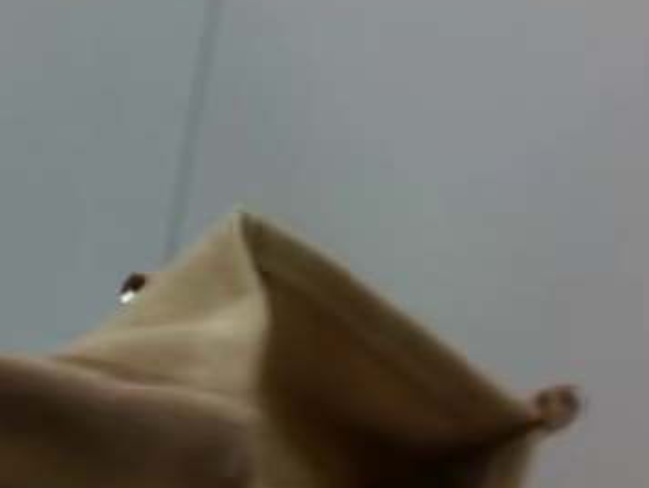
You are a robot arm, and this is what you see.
i need the depth for the point at (230, 195)
657 mm
I'm trying to figure out if the point at (571, 307) or the point at (46, 21) is closer to the camera. Which?
The point at (571, 307)
Of the point at (593, 149) and the point at (98, 268), which one is farther from the camera?
The point at (98, 268)
